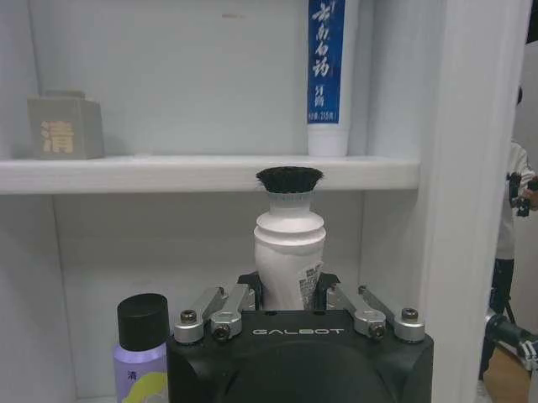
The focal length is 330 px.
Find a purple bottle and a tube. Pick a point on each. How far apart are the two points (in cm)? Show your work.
Purple bottle: pixel (143, 314), depth ~ 22.1 cm
Tube: pixel (333, 18), depth ~ 23.8 cm
Offset in the image plane ~ 24.8 cm
Depth offset = 23.8 - 22.1 = 1.7 cm
Distance = sqrt(offset in the image plane**2 + depth offset**2) = sqrt(24.8**2 + 1.7**2) = 24.9 cm
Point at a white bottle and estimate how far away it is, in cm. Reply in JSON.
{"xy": [290, 232], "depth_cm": 16.3}
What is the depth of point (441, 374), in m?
0.210
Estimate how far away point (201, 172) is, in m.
0.189
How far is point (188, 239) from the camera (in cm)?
29.1
